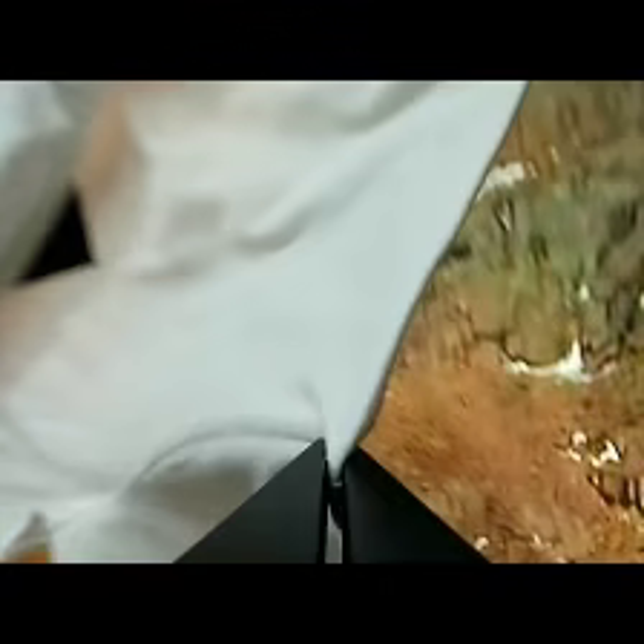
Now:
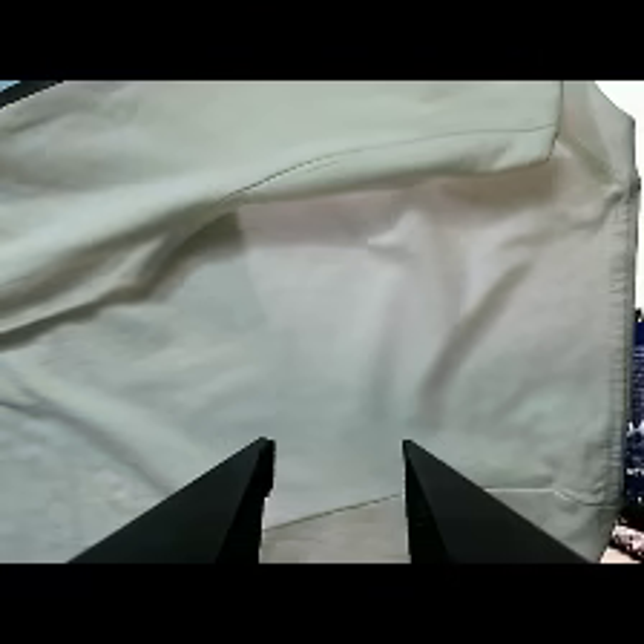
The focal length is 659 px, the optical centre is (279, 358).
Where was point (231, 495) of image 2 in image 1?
on the gripper
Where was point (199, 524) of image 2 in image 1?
on the gripper
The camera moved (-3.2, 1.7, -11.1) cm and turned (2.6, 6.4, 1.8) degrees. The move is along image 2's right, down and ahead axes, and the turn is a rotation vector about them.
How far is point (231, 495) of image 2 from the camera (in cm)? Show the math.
In image 1: it moves with the camera, so can't triangulate
Depth ≈ 12.9 cm
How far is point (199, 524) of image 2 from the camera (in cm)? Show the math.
In image 1: it moves with the camera, so can't triangulate
Depth ≈ 11.6 cm
